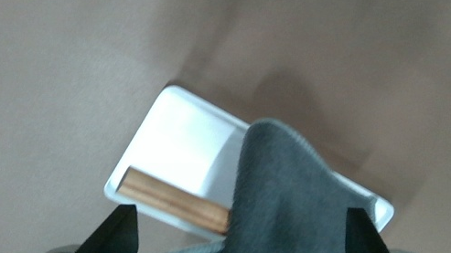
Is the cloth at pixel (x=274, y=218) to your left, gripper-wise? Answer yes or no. no
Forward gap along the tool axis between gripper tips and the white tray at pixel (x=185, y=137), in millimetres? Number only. 114
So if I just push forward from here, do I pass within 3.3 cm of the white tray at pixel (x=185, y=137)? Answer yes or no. no
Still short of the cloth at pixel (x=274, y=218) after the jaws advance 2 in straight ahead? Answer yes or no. no
